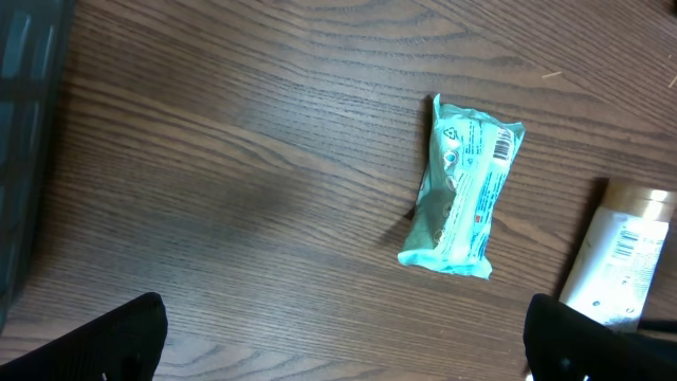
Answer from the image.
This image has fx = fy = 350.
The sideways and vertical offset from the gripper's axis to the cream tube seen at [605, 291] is 239 millimeters right and 143 millimeters down.
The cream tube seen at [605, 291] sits 324 millimeters from the gripper's fingertips.
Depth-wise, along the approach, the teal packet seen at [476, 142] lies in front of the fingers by 161 millimeters.
